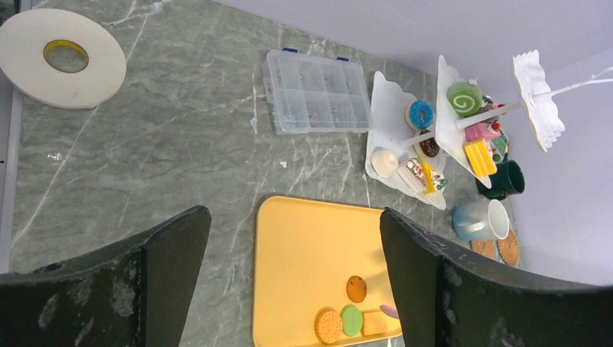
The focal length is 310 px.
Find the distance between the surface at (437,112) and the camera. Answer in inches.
21.2 in.
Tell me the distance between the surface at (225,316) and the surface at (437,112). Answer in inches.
18.3 in.
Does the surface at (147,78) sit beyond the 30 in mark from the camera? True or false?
False.
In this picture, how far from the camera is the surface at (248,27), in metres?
0.529 m.
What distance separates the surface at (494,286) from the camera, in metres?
0.060 m.
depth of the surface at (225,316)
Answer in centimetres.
40.2 cm.
